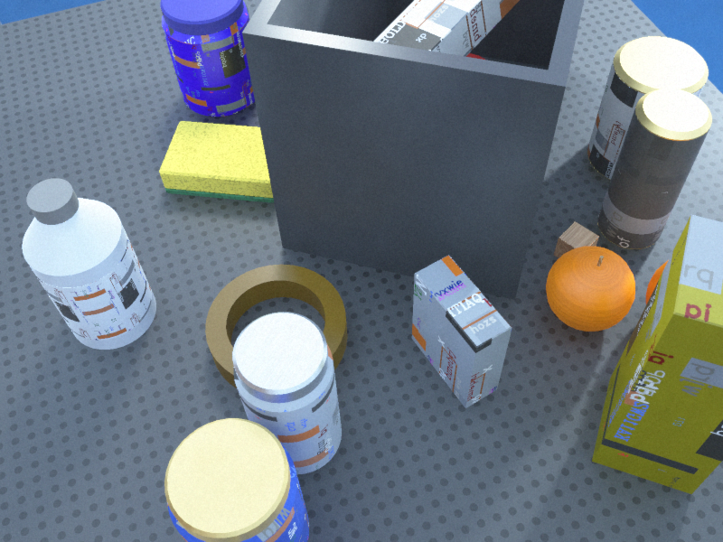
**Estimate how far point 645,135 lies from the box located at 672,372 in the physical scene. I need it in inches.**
8.0 inches

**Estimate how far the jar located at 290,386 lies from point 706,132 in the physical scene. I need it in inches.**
13.5 inches

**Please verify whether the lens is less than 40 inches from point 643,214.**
yes

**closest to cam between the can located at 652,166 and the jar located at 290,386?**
the jar

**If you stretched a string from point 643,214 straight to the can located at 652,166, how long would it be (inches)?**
2.1 inches

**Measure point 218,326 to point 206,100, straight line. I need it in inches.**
10.1 inches

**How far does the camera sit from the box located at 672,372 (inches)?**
16.4 inches

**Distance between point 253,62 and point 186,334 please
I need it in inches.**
9.0 inches

